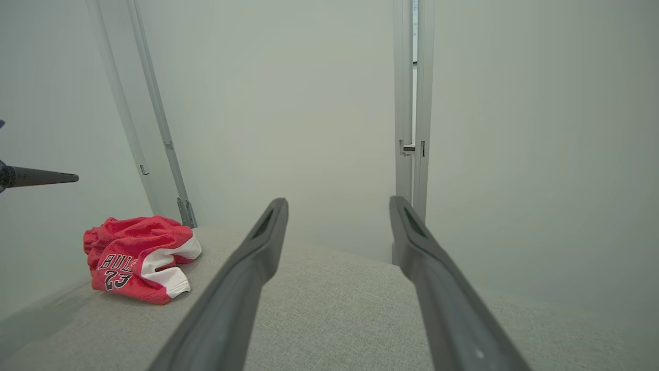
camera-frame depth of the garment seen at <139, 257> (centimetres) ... 34.4
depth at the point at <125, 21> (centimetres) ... 91.6
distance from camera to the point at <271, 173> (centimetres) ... 84.9
